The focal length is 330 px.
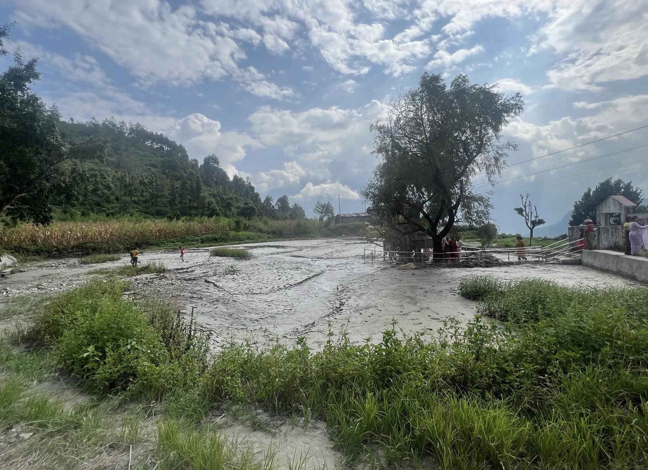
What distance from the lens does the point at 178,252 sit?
31.6 m

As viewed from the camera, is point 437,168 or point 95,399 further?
point 437,168

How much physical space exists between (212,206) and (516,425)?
193ft

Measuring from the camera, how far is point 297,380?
4.06 m

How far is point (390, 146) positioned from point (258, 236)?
37.1 metres

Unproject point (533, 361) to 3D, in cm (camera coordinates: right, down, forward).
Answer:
(236, 144, 395)

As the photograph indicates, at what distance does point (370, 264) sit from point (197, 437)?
20818mm

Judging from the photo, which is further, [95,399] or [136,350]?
[136,350]

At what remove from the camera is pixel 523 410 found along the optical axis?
346 centimetres

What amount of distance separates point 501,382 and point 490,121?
61.8ft

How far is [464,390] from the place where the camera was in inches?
150

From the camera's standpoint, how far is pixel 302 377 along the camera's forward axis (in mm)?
4143

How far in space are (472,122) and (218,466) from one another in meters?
20.3

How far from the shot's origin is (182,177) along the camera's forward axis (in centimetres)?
6142

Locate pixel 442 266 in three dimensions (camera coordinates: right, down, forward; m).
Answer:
(6.84, 1.90, 20.14)

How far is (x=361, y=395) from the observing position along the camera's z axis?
3732mm

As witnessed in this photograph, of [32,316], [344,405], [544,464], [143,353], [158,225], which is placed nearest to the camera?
[544,464]

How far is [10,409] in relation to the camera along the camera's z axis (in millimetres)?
3404

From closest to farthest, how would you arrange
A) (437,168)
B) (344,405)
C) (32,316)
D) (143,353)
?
(344,405), (143,353), (32,316), (437,168)

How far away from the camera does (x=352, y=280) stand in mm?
16817

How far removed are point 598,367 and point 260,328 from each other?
654cm

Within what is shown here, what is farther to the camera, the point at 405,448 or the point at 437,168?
the point at 437,168

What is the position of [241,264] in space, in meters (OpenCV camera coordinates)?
(-5.71, 2.05, 22.58)
